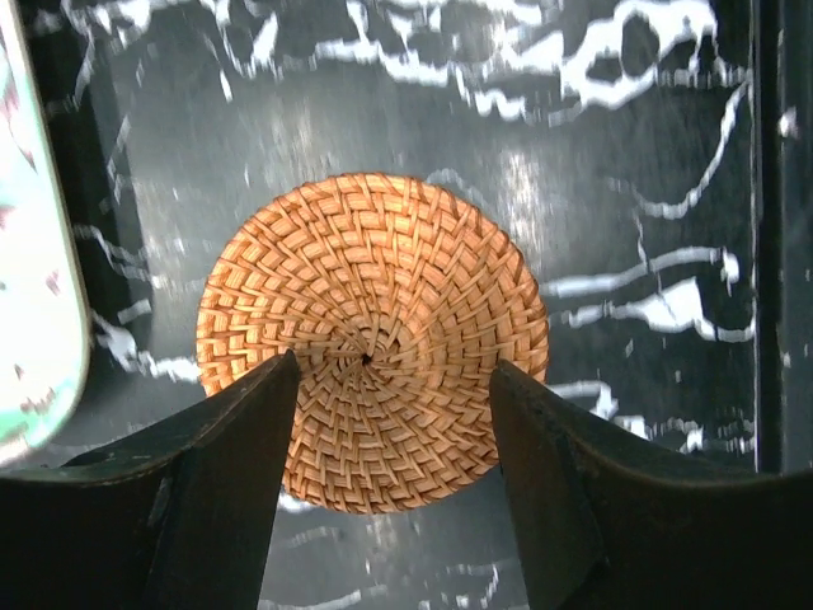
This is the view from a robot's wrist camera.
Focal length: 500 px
> How far off is the tan wicker coaster at (399, 295) from whoever took this picture?
approximately 146 millimetres
